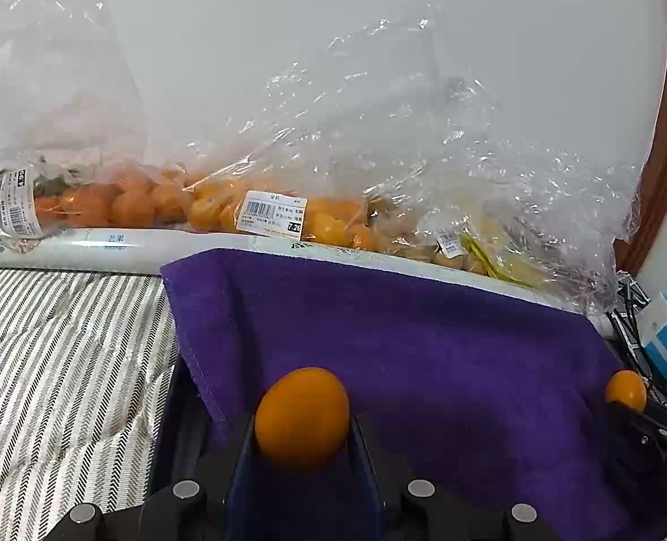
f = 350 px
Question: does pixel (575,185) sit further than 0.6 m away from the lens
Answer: No.

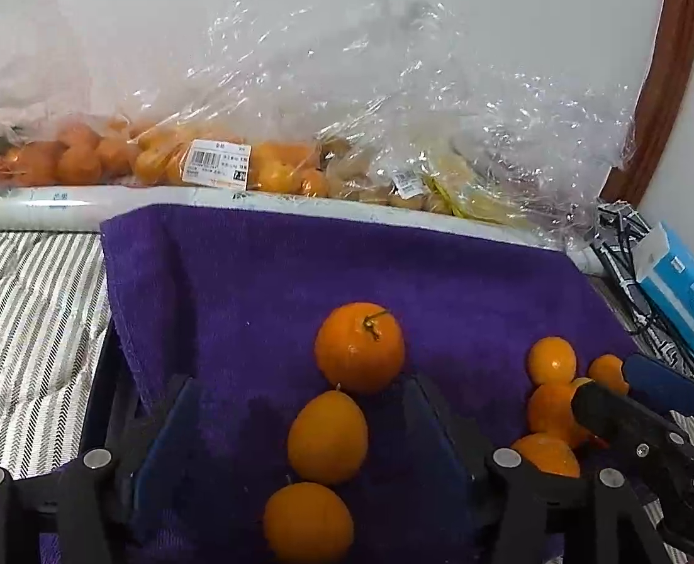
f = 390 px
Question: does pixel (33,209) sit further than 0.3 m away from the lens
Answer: No.

